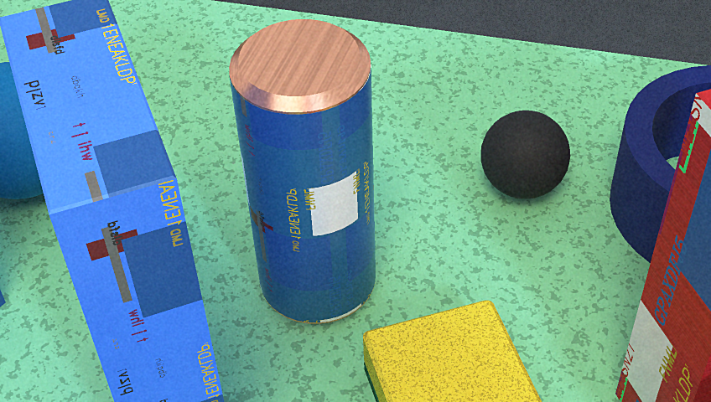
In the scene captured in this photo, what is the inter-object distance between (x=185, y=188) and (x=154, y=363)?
0.643 feet

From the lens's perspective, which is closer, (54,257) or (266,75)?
(266,75)

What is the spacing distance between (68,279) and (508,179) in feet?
0.693

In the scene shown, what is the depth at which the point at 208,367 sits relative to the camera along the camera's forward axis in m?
0.369

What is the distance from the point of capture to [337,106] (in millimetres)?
389

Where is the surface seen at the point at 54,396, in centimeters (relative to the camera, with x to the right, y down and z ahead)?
(-12.8, 8.3, 46.0)

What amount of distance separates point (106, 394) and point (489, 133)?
21.2 cm

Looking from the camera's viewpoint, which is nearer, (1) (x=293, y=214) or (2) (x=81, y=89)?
(2) (x=81, y=89)

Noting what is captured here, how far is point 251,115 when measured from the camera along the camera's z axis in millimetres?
395

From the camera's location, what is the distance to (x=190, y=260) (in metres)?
0.329

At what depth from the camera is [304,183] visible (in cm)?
41.2

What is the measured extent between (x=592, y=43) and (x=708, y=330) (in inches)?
52.54

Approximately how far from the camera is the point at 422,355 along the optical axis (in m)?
0.437

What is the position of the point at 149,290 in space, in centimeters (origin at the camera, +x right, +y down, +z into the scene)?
(-6.3, 2.7, 33.1)

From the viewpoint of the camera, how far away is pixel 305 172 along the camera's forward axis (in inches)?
16.05

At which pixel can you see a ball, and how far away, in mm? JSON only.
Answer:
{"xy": [525, 154], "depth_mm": 500}

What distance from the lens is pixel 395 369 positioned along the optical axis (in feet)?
1.420
